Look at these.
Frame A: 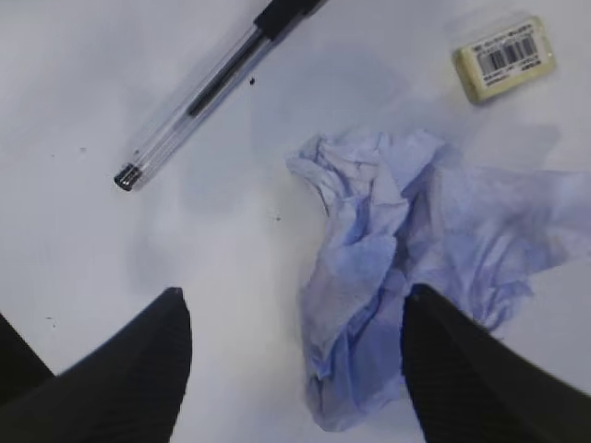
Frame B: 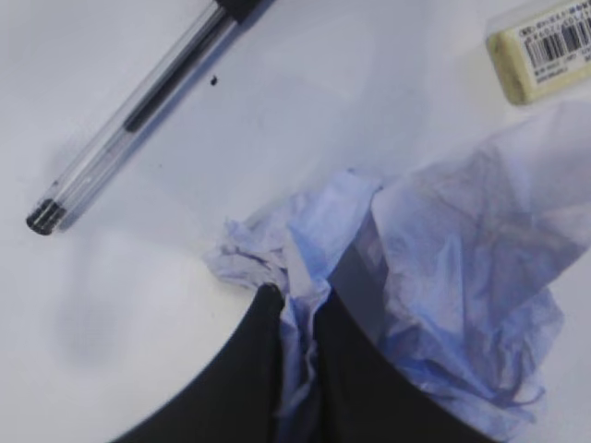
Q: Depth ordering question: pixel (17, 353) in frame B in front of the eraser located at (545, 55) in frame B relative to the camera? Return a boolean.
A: false
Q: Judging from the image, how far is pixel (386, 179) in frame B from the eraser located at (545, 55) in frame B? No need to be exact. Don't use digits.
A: five centimetres
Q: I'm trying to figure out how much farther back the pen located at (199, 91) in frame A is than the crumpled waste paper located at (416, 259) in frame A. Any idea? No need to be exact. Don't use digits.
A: three centimetres
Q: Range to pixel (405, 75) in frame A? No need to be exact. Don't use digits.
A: nineteen centimetres
